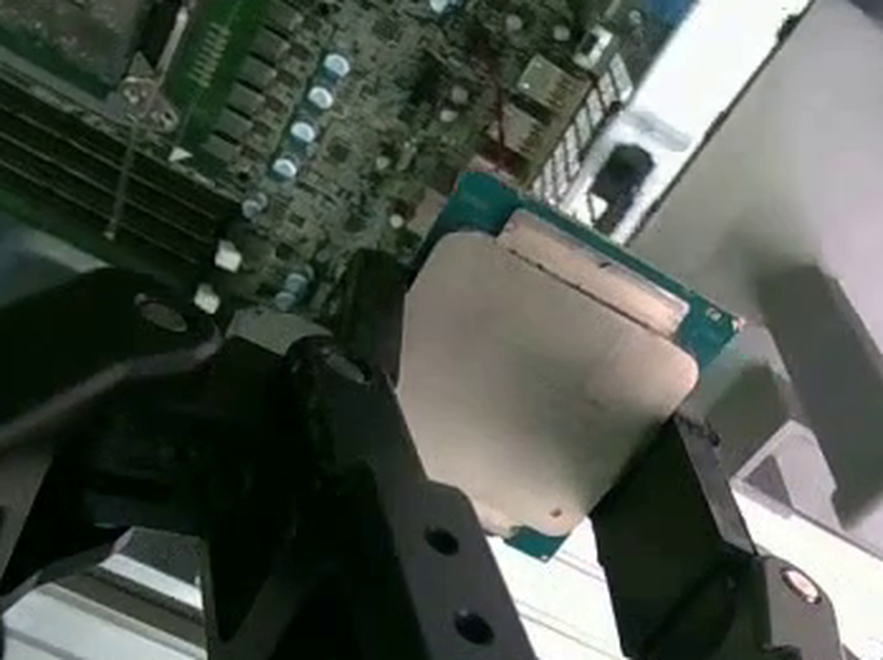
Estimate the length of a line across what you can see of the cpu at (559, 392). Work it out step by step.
Real size ≈ 4.2 cm
Edge pixels: (404, 299), (643, 443)
Size in the image = √((643 − 404)² + (443 − 299)²) = 279 px
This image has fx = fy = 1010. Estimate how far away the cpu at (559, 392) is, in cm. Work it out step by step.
Distance = focal length × real size / size in the image = 1010 × 4.2 / 279 = 15.2 cm
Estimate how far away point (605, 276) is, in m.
0.14
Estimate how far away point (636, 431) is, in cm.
15.0
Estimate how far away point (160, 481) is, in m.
0.10
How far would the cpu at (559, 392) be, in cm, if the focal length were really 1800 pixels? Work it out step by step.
Distance = focal length × real size / size in the image = 1800 × 4.2 / 279 = 27.1 cm
